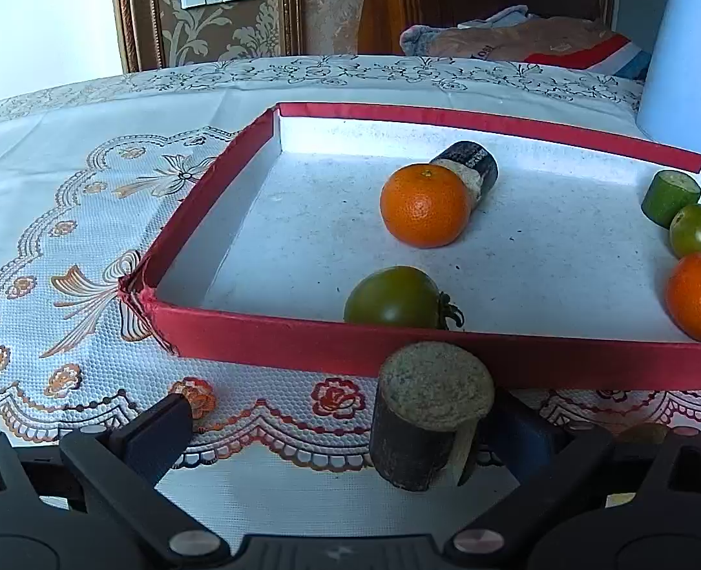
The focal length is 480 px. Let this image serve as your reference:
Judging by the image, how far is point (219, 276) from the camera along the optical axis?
8.36 inches

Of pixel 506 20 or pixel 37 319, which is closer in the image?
pixel 37 319

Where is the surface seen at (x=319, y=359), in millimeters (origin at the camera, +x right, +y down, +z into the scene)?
(-10, 25, 160)

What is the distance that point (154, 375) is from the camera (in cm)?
16.9

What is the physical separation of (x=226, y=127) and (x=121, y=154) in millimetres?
86

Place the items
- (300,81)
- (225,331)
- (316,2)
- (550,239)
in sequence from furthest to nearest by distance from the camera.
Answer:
(316,2) > (300,81) > (550,239) > (225,331)

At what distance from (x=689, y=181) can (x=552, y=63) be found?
36.93 inches

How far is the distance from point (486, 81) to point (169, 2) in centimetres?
60.5

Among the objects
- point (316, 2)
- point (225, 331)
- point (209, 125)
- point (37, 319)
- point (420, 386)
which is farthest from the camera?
point (316, 2)

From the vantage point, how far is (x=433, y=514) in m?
0.130

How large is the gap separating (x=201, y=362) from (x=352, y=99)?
0.309 meters

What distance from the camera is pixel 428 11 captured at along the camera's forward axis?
3.602 ft

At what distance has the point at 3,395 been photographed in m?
0.155

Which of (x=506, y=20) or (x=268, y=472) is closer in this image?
(x=268, y=472)

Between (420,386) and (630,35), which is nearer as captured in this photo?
(420,386)

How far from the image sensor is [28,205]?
270mm

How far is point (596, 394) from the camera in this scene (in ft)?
0.534

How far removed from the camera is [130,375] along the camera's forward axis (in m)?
0.167

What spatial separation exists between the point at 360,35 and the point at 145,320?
1176mm

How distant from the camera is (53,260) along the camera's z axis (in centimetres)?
22.4

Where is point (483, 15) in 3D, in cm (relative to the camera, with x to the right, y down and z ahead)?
(42.0, -84.0, 130.4)

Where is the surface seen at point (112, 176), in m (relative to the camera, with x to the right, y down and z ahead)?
(-0.164, -0.075, 0.299)

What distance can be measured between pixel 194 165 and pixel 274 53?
77.0 centimetres
